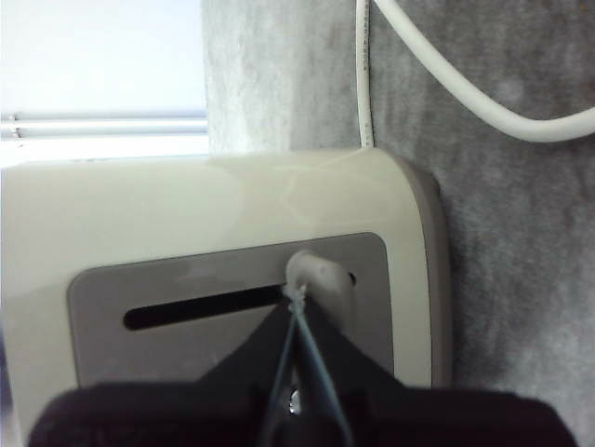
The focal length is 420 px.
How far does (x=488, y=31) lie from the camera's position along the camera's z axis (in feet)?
0.53

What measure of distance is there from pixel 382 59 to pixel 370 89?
0.02m

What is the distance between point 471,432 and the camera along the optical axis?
2.14 inches

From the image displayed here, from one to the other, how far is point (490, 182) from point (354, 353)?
4.44 inches

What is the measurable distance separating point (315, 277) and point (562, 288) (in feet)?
0.28

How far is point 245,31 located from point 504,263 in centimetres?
49.1

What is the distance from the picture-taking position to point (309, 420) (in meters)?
0.09

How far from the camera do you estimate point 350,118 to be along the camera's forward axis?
0.30m

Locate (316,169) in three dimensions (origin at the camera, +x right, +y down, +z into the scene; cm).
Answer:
(0.5, -2.3, 18.7)

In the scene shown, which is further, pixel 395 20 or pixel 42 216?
pixel 395 20

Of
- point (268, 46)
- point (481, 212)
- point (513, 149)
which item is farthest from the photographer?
point (268, 46)

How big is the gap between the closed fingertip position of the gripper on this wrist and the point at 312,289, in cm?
1.9

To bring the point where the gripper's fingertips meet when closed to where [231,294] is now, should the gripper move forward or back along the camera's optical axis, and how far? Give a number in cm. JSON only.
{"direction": "forward", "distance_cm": 2.5}

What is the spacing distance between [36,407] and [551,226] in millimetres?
183

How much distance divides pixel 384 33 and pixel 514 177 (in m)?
0.13

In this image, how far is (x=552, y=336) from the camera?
0.15m

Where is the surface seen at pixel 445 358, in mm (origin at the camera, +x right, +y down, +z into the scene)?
(66, 64, 197)

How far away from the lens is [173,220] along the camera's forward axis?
0.500ft

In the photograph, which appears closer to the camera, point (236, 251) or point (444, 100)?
point (236, 251)

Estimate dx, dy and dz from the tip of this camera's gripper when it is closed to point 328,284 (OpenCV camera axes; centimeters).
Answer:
(0.9, -0.3, 1.8)

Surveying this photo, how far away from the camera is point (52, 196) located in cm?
14.7

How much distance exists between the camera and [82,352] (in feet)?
0.45

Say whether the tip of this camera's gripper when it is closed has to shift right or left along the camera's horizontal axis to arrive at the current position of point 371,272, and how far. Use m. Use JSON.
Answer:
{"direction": "right", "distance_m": 0.028}

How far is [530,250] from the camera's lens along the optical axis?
0.521ft

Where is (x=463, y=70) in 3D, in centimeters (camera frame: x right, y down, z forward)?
(6.8, -6.5, 18.1)

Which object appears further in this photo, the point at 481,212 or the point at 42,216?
the point at 481,212

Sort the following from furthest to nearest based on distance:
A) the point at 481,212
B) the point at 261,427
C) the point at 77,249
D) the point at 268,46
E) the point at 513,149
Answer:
the point at 268,46 > the point at 481,212 > the point at 513,149 > the point at 77,249 > the point at 261,427
